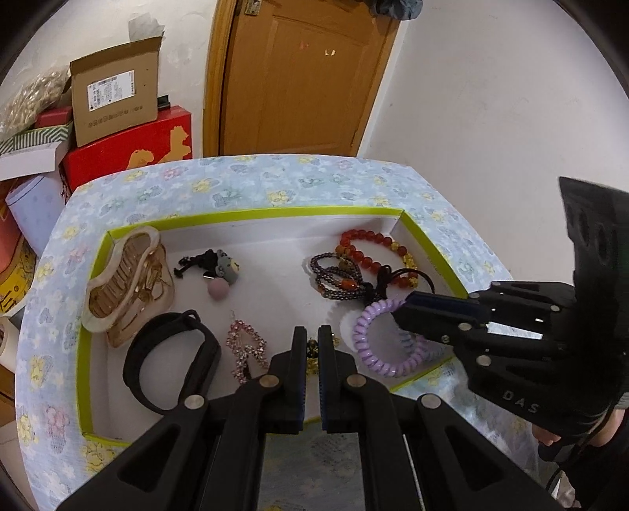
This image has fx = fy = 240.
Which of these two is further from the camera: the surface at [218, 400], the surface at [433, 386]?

The surface at [433, 386] is deeper.

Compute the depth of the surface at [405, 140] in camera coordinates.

Looks like 110.1 centimeters.

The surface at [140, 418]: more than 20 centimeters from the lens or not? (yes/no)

no

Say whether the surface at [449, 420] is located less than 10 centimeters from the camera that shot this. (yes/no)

yes

